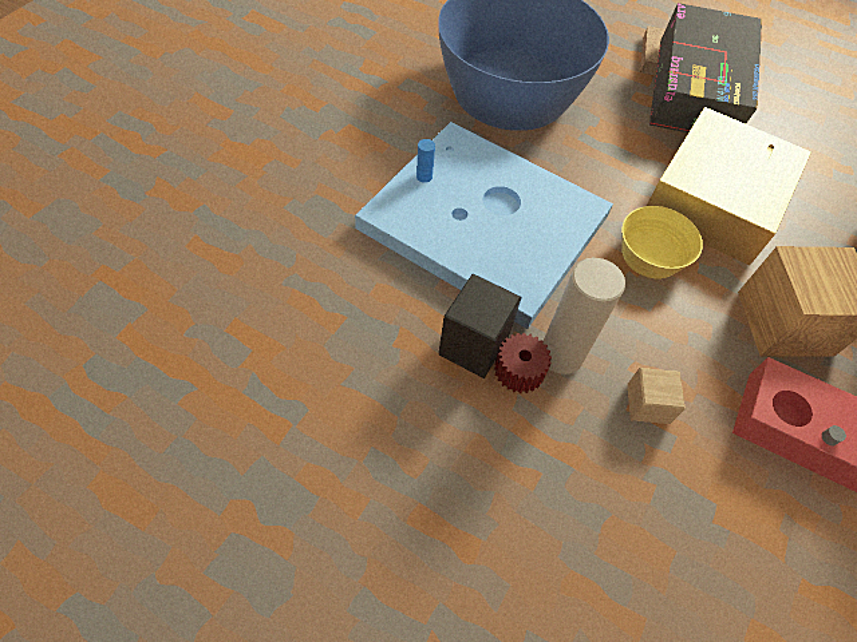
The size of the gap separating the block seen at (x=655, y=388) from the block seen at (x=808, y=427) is 4.0 cm.
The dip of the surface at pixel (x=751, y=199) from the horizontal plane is 0°.
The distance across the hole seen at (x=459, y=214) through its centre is 1.2 cm.
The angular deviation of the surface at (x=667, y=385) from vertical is 90°.
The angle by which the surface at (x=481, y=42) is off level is 69°.
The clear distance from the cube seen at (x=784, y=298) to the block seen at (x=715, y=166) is 2.5 cm.
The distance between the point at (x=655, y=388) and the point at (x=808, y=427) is 9.3 cm.
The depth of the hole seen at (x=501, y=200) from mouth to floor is 0.7 cm.
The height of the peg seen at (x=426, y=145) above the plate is 3.2 cm.
